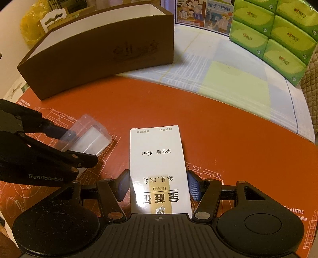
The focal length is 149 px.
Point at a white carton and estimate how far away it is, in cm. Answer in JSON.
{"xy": [156, 154], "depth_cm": 14.1}
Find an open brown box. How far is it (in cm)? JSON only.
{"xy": [99, 55], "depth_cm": 23.9}
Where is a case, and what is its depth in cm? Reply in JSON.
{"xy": [89, 139], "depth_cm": 18.5}
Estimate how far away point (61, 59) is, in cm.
21.3
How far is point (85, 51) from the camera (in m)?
0.219
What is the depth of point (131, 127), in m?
0.222
